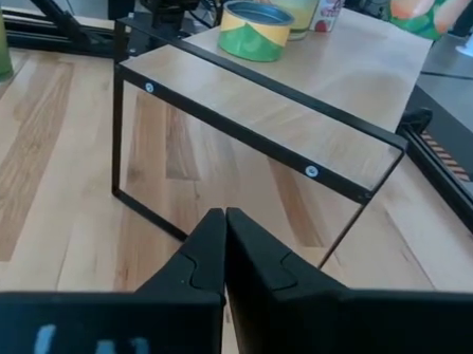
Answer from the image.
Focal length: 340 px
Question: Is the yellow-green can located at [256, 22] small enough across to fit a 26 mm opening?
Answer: no

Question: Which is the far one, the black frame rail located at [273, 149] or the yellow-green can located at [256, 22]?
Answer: the yellow-green can

